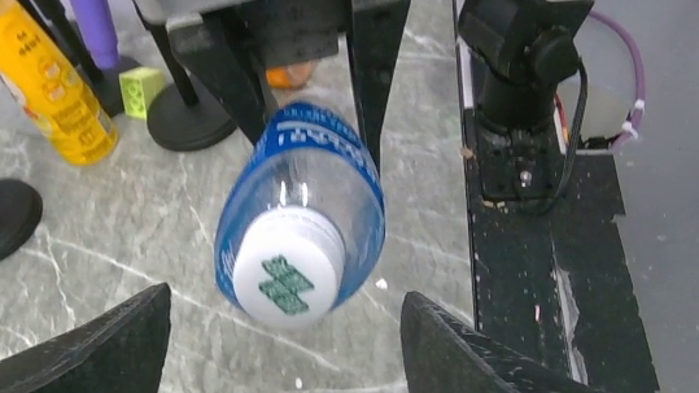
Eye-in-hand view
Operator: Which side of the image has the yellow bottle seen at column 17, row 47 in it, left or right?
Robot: left
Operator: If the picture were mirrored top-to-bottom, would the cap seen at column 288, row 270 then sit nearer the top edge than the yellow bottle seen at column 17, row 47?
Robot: yes
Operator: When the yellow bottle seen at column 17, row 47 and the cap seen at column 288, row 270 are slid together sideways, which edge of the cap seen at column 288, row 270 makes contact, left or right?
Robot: left
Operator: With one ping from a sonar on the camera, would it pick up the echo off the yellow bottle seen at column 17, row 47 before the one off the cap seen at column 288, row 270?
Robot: no
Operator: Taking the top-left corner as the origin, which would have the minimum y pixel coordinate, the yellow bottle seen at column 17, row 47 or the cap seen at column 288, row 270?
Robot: the yellow bottle
